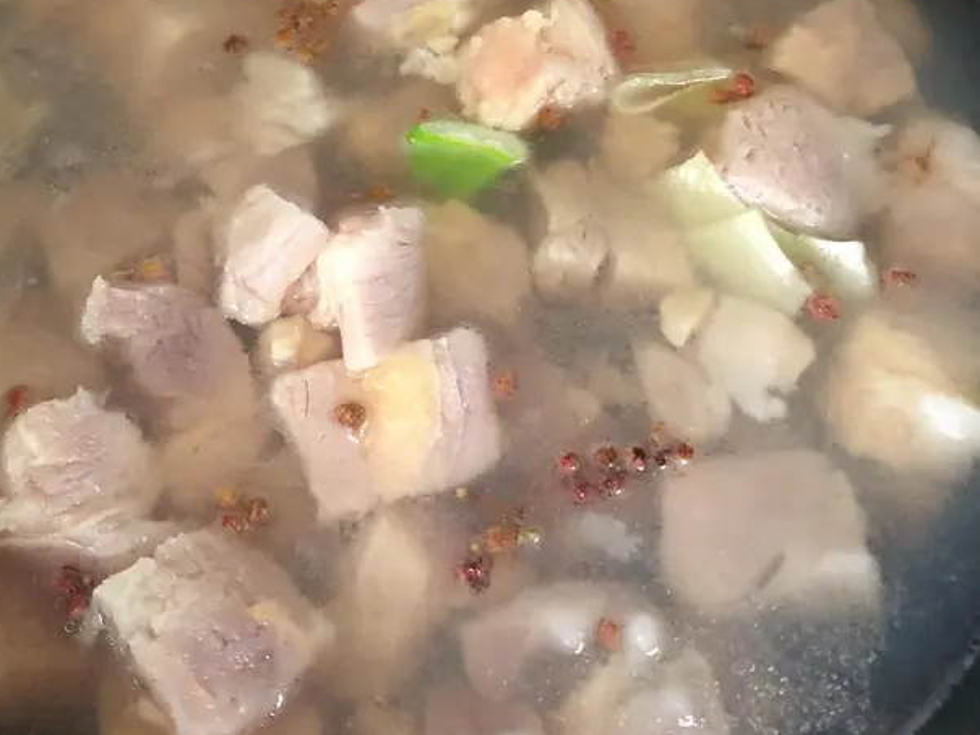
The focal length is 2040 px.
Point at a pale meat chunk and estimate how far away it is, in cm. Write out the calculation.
Pixel: (182, 383)
Edges: (128, 284), (239, 489)
Apparent span = √((239 - 128)² + (489 - 284)²) = 233 px
True span ≈ 4.6 cm
Depth = focal length · true span / apparent span = 2040 · 4.6 / 233 = 40.3 cm
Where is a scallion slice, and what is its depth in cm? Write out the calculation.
Pixel: (461, 156)
Edges: (409, 154), (526, 158)
Apparent span = √((526 - 409)² + (158 - 154)²) = 117 px
True span ≈ 2.4 cm
Depth = focal length · true span / apparent span = 2040 · 2.4 / 117 = 41.8 cm
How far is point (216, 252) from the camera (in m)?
0.41
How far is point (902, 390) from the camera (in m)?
0.40
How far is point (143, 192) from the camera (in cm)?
42.2
